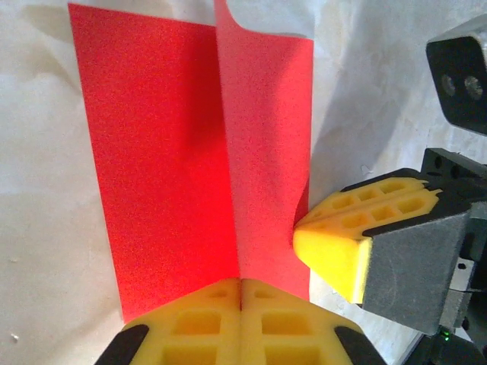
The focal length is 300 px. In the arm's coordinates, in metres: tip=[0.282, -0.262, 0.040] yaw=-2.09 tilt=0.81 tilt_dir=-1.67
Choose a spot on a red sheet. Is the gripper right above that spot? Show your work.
Red sheet: at (149, 70)
Where the gripper would land: (193, 268)
Offset right in the picture ≈ -0.016 m
Offset up in the picture ≈ 0.068 m
Picture right, in the arm's axes = (cos(yaw), sin(yaw)) = (cos(-2.09), sin(-2.09)) = (-0.496, -0.868)
Picture up, in the arm's axes = (-sin(yaw), cos(yaw)) = (0.868, -0.496)
Move = offset right × picture right + offset up × picture up = -0.016 × (-0.496, -0.868) + 0.068 × (0.868, -0.496) = (0.067, -0.020) m
Target = tip + move = (0.282, -0.262) + (0.067, -0.020) = (0.349, -0.282) m
Distance to move = √(0.067² + (-0.020)²) = 0.070 m
Lined up (within 0.02 m)? 0.070 ≥ 0.02, so no
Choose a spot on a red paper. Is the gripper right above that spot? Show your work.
Red paper: at (266, 68)
Where the gripper would land: (193, 268)
Offset right in the picture ≈ 0.035 m
Offset up in the picture ≈ 0.076 m
Picture right, in the arm's axes = (cos(yaw), sin(yaw)) = (cos(-2.09), sin(-2.09)) = (-0.496, -0.868)
Picture up, in the arm's axes = (-sin(yaw), cos(yaw)) = (0.868, -0.496)
Move = offset right × picture right + offset up × picture up = 0.035 × (-0.496, -0.868) + 0.076 × (0.868, -0.496) = (0.049, -0.068) m
Target = tip + move = (0.282, -0.262) + (0.049, -0.068) = (0.331, -0.330) m
Distance to move = √(0.049² + (-0.068)²) = 0.084 m
Lined up (within 0.02 m)? 0.084 ≥ 0.02, so no
